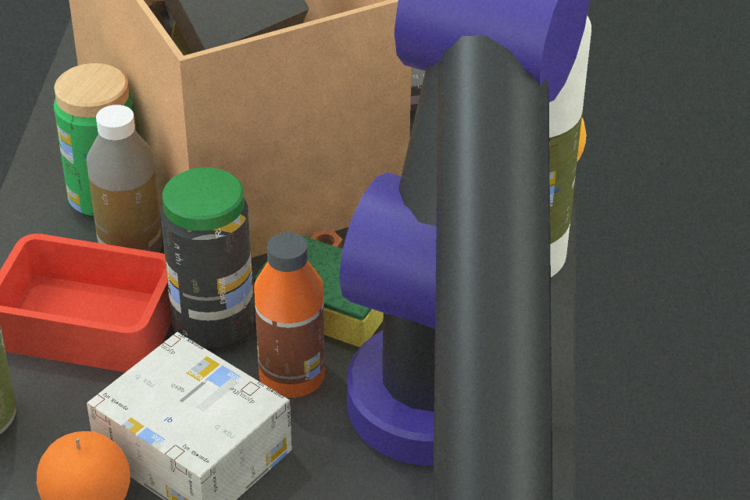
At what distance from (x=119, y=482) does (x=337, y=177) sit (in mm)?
356

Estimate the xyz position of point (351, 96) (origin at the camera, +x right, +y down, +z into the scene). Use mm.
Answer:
(-19, -126, 1365)

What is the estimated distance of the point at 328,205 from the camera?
1.43 meters

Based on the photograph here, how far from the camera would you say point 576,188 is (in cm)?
267.0

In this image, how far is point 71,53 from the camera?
5.417ft

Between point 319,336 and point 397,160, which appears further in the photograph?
point 397,160

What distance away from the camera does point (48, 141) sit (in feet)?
5.07

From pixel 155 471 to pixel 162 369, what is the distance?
8.0 cm

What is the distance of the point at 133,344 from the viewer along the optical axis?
130.2 centimetres

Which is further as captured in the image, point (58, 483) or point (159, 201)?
point (159, 201)

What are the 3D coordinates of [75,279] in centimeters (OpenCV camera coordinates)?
(-25.1, 2.5, 139.6)

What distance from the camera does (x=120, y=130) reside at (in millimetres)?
1337

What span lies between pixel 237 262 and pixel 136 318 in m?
0.13

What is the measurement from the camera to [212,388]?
1232mm

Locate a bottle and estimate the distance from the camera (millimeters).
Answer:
[290, 319], 1247 millimeters

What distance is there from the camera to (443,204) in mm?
1093

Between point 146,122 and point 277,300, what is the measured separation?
0.26 m

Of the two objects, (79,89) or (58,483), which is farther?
(79,89)
